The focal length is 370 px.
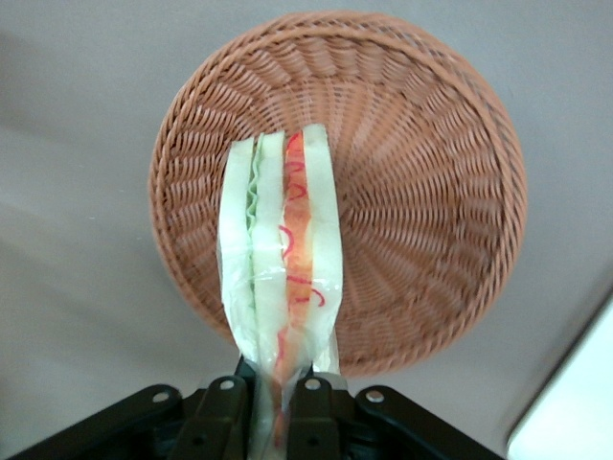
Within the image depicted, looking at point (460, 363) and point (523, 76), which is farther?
point (460, 363)

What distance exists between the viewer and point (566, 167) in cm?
30.5

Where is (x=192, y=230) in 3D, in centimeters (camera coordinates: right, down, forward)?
(-10.5, -0.4, 33.5)

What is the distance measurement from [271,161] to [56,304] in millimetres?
386

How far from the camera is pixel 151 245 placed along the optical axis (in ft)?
1.247

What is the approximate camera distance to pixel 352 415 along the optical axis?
10.8 cm

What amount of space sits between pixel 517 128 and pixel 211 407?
1.015ft

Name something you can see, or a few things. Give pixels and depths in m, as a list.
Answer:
- tray (576, 398): 0.369 m
- sandwich (283, 287): 0.136 m
- basket (421, 192): 0.310 m

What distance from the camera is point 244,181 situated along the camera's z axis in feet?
0.545

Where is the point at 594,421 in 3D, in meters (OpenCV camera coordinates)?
(0.289, 0.188, 0.376)

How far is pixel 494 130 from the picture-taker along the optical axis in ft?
0.812

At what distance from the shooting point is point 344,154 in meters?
0.311

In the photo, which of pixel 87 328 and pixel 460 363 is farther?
pixel 87 328

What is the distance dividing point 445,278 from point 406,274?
34 mm

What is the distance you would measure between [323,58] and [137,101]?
176mm

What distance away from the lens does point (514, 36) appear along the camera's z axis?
28.1 cm

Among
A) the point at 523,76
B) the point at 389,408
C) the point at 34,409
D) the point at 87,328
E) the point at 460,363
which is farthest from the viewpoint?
the point at 34,409

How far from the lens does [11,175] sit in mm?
375
